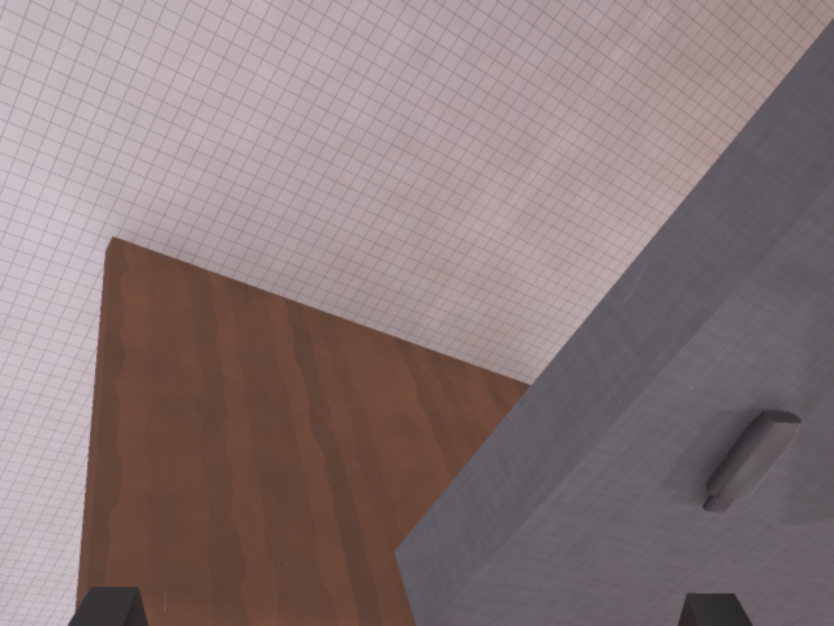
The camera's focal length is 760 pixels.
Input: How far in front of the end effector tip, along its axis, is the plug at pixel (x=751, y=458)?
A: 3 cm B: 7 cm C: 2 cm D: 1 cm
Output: B
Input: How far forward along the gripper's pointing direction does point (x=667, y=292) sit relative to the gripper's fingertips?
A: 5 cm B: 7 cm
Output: B
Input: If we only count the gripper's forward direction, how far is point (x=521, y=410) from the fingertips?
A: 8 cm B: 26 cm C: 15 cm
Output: A
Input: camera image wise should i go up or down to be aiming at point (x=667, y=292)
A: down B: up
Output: B
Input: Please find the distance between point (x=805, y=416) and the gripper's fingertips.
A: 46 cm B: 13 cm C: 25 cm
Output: B
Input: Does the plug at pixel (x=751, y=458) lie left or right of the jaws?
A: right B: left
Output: A
